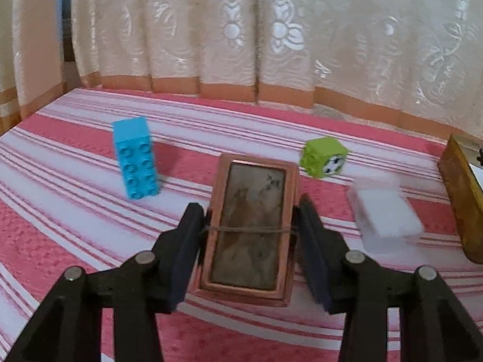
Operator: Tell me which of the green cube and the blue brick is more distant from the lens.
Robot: green cube
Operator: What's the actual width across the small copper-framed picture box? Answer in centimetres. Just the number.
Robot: 3.6
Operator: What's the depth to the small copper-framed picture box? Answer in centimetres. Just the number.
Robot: 10.8
